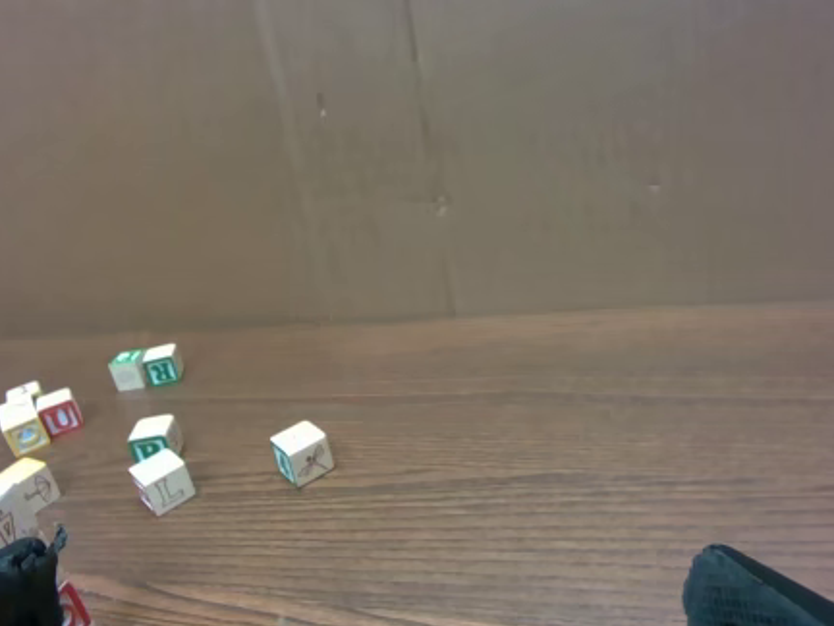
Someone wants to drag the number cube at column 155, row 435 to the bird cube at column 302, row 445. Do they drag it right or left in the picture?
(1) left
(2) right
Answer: 2
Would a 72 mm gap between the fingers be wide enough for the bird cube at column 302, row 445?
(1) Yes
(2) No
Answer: 1
